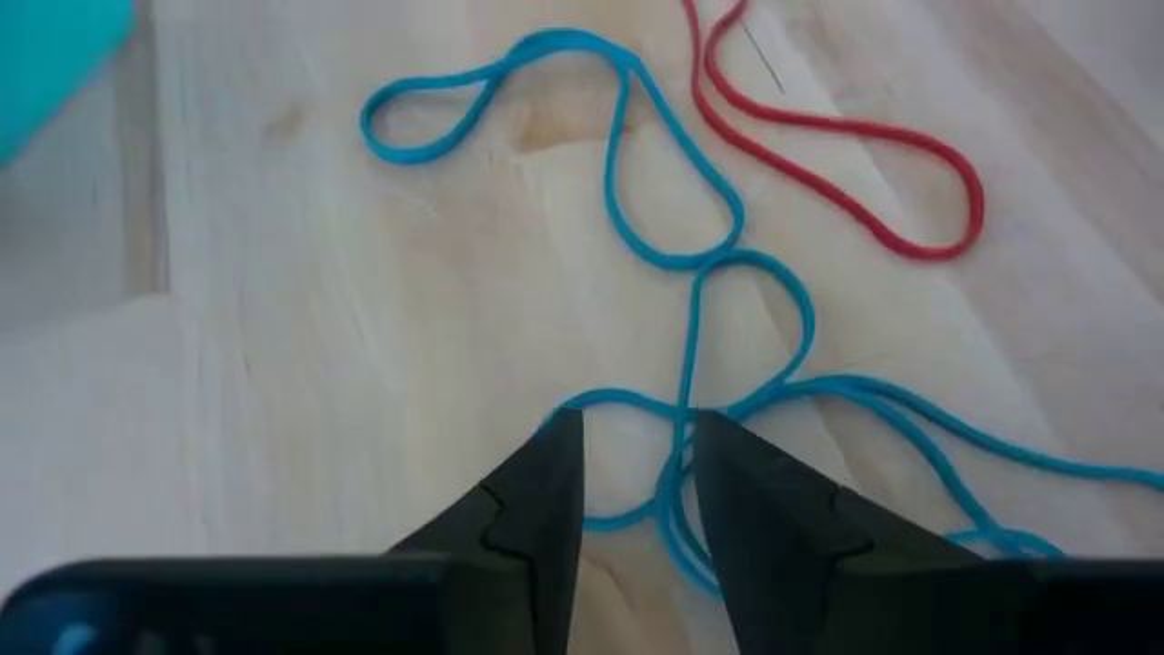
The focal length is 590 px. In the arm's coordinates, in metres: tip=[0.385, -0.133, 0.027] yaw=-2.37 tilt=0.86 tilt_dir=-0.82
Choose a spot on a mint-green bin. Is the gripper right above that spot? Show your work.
Mint-green bin: pixel (62, 35)
Spot straight below the gripper: (635, 458)
Offset right in the image ≈ -0.146 m
Offset up in the image ≈ 0.106 m
Image right, in the arm's axes = (cos(yaw), sin(yaw)) = (cos(-2.37), sin(-2.37)) = (-0.717, -0.697)
Image up, in the arm's axes = (-sin(yaw), cos(yaw)) = (0.697, -0.717)
Move = offset right × image right + offset up × image up = -0.146 × (-0.717, -0.697) + 0.106 × (0.697, -0.717) = (0.179, 0.026) m
Goal = tip + move = (0.385, -0.133) + (0.179, 0.026) = (0.564, -0.107) m
Distance to move = √(0.179² + 0.026²) = 0.181 m
Lined up (within 0.02 m)? 0.181 ≥ 0.02, so no
